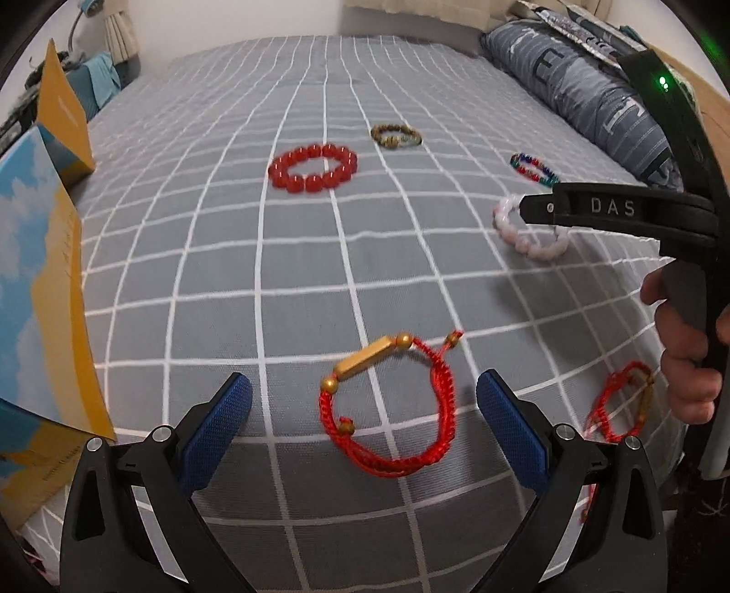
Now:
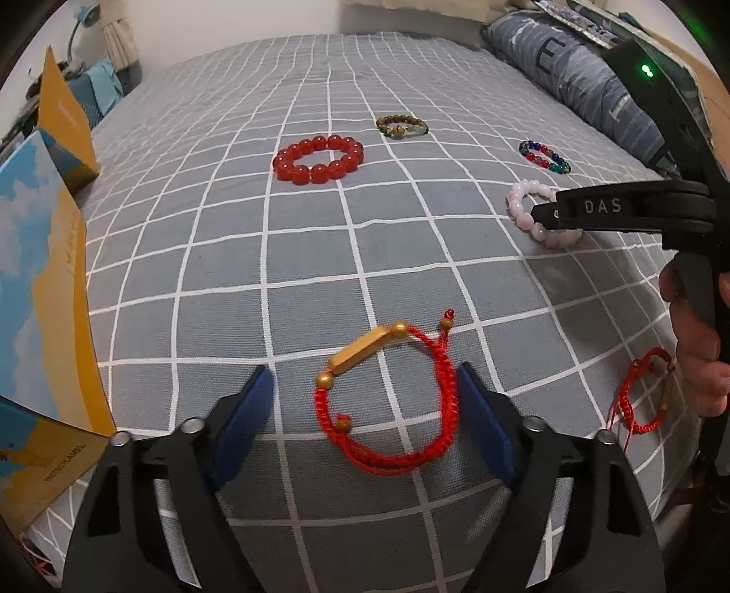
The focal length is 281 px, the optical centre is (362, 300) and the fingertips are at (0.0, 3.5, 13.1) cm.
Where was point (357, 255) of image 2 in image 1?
[347, 267]
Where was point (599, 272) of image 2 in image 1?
[582, 287]
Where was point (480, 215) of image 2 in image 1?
[468, 229]
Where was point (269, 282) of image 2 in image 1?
[263, 289]
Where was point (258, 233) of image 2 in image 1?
[253, 241]
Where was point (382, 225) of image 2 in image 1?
[372, 238]
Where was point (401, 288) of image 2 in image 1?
[389, 299]
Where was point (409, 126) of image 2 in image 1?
[403, 136]
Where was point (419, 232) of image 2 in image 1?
[408, 246]
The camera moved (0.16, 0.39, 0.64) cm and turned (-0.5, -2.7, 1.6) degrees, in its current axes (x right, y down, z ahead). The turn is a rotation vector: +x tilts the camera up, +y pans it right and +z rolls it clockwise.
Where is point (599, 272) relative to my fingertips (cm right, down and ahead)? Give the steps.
Match in image 1: (582, 287)
Lens distortion: too large to triangulate
Estimated depth ≈ 14.7 cm
Right of the camera ≈ 16.9 cm
Down from the camera ≈ -2.0 cm
Offset = (right, down, depth) − fingertips = (16.9, -2.0, 14.7) − (0.0, 3.5, 13.1) = (16.9, -5.5, 1.6) cm
Between the fingers? no
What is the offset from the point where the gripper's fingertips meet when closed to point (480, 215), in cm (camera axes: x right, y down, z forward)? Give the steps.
Match in image 1: (468, 229)
Lens distortion: small
Corrected for the turn = (468, 229) rotated by (0.5, 2.7, -1.6) degrees = (482, 222)
Disparity in y = 222 − 215 = 7 px, too small to triangulate
Estimated depth ≈ 16.7 cm
Right of the camera ≈ 7.7 cm
Down from the camera ≈ -5.6 cm
Offset = (right, down, depth) − fingertips = (7.7, -5.6, 16.7) − (0.0, 3.5, 13.1) = (7.7, -9.1, 3.6) cm
Between the fingers? no
